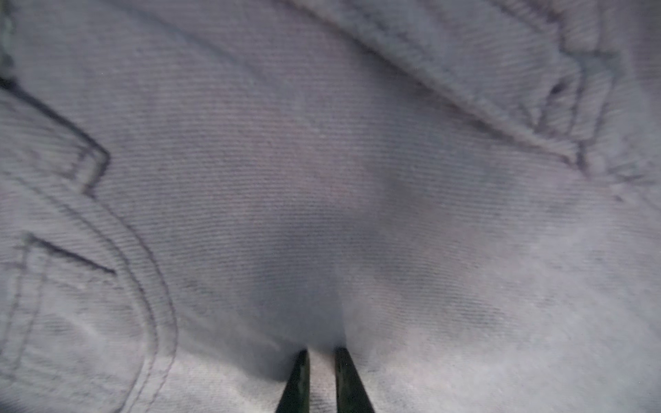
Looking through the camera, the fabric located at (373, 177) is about 2.9 inches away.
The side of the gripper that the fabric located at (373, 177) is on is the right.
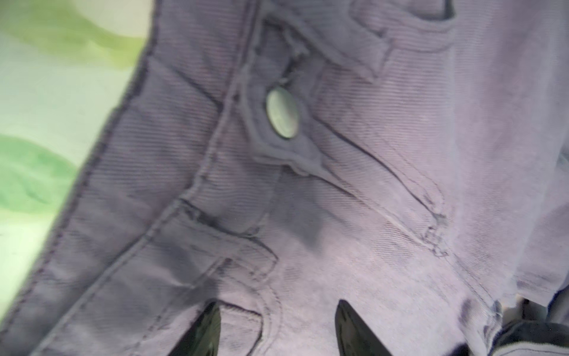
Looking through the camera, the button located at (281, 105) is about 3.7 inches away.
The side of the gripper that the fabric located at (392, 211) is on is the right.
